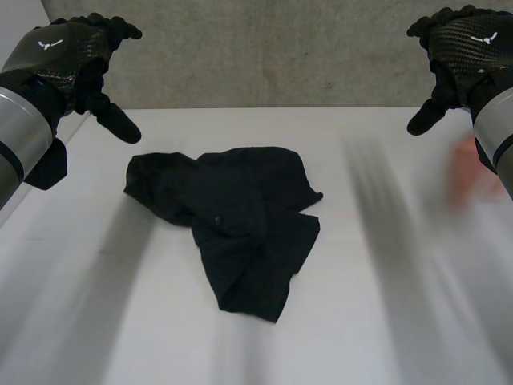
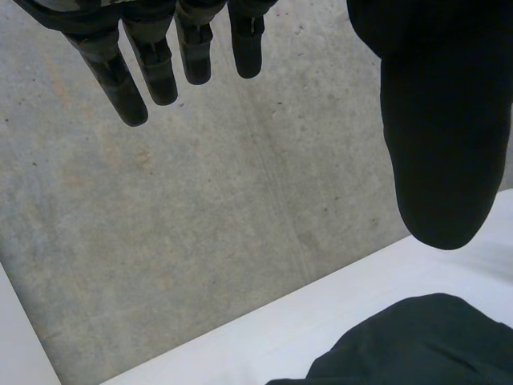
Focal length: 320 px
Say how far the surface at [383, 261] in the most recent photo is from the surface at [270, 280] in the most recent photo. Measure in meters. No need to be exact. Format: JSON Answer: {"result_m": 0.27}
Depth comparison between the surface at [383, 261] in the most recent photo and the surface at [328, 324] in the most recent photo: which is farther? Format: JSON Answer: {"result": "surface at [383, 261] in the most recent photo"}
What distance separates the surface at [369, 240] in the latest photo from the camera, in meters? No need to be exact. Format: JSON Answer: {"result_m": 0.79}
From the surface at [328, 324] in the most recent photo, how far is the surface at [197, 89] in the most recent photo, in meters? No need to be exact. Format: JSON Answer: {"result_m": 0.54}
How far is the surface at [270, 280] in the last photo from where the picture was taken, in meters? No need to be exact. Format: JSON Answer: {"result_m": 0.74}
